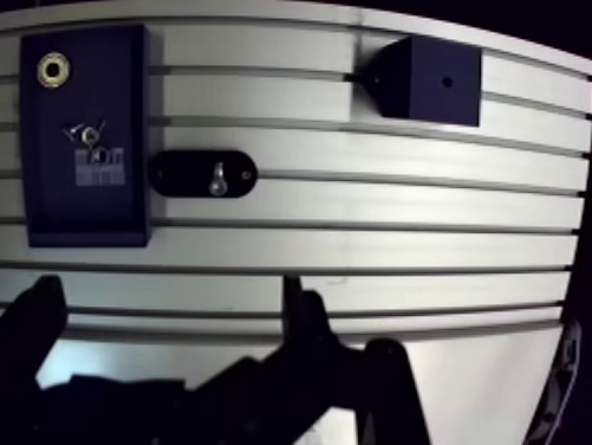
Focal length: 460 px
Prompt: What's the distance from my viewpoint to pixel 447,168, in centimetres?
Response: about 47.2 cm

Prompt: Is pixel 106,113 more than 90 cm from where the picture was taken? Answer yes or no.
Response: no

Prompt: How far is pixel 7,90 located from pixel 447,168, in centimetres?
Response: about 47.3 cm

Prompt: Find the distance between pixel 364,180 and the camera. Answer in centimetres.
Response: about 46.5 cm

